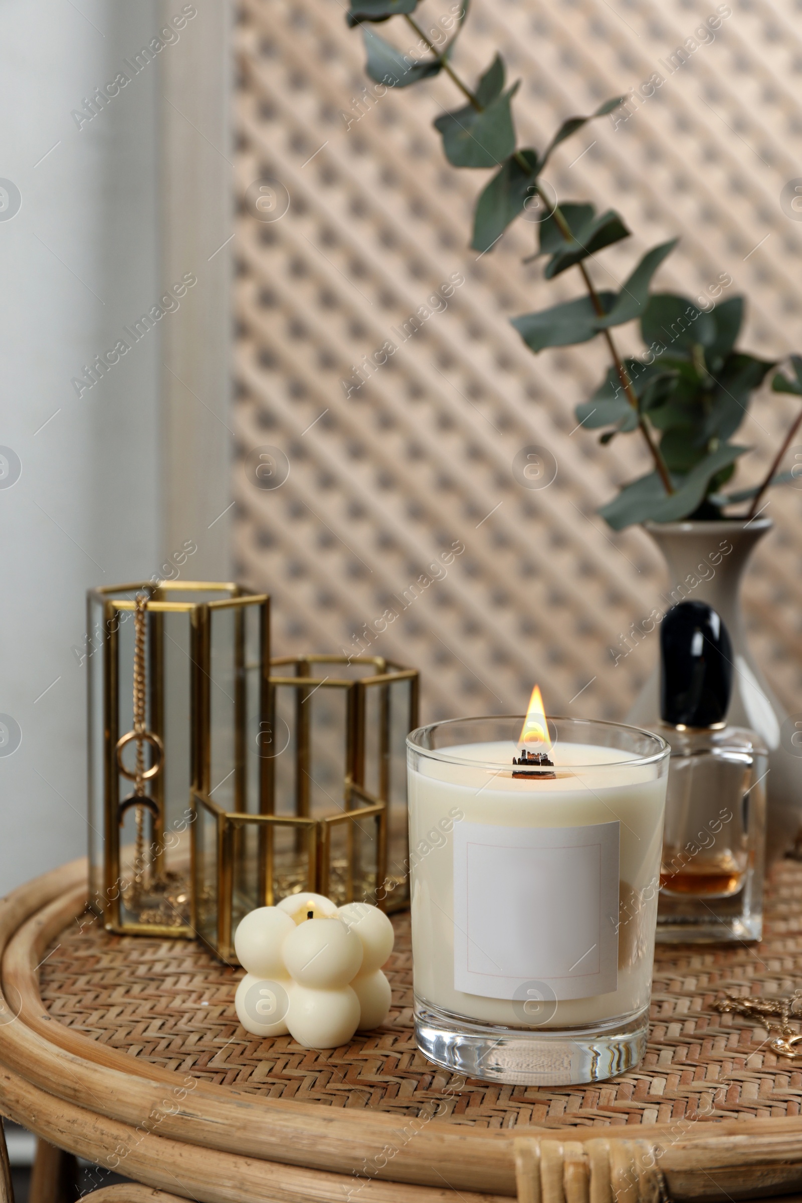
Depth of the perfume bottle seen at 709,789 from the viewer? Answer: 0.587 metres
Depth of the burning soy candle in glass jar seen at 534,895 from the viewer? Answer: 0.463 metres
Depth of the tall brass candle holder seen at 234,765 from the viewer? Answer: 0.588 metres
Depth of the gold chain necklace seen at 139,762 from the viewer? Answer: 0.588 metres
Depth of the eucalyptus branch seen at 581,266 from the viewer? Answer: 0.644 metres
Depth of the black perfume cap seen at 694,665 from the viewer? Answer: 0.568 metres
